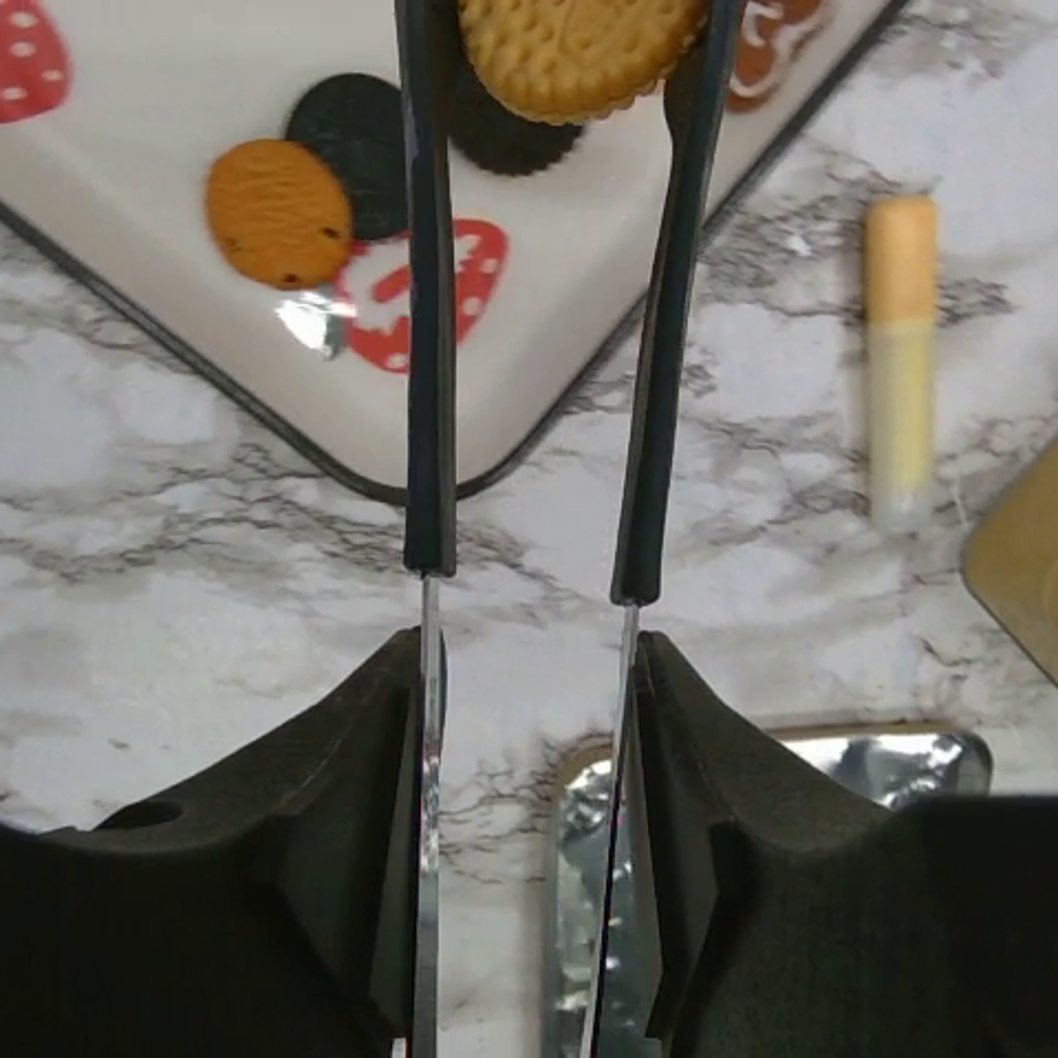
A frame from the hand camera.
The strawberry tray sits 10 in from the camera.
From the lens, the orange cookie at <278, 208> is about 10 in away.
